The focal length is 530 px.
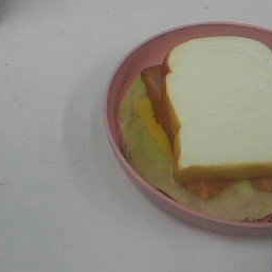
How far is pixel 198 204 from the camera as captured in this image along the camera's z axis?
38.9 centimetres

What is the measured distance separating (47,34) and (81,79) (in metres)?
0.072

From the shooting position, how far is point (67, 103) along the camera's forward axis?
1.528ft

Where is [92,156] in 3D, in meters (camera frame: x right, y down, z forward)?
(-0.035, 0.016, 0.433)

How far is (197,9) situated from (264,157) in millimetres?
227

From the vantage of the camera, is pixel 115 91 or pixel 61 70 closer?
pixel 115 91

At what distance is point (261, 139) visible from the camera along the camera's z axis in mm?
387

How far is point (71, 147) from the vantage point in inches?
17.21

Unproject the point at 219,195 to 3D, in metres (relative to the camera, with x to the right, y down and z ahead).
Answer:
(0.061, 0.043, 0.391)

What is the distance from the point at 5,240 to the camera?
386 millimetres

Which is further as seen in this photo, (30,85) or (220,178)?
(30,85)

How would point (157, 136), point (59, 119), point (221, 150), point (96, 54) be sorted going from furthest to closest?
point (96, 54) → point (59, 119) → point (157, 136) → point (221, 150)

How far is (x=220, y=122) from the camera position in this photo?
1.292 ft

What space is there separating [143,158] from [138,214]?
0.144 ft

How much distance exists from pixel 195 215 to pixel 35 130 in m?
0.157

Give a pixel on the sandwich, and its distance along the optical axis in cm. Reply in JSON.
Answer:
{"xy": [235, 112], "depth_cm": 40.0}

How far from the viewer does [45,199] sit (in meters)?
0.408

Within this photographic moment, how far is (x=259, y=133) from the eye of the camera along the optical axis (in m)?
0.390
